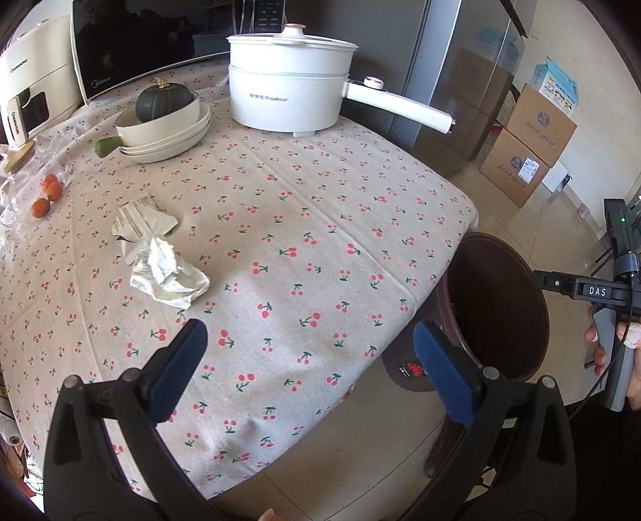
Prompt: Along the viewing direction, how far away is the cherry-print cloth-covered counter located at [321, 225] in centimetres? Digits only.
Response: 27.3

Prompt: Depth estimate for the surface at [492, 318], please. Give it in centimetres. Digits only.
Response: 40.0

Prompt: Tell me how far into the scene the surface at [111, 161] sits, measured from the camera. Give it in centimetres. Digits only.
Response: 32.1

Prompt: Find the distance between the surface at [392, 432] and the camera. Give it in centimetres. Digits only.
Response: 39.9

Prompt: Is the surface at [422, 408] nearer the camera than the surface at [155, 174], or is it the reverse?
Response: surface at [155, 174]

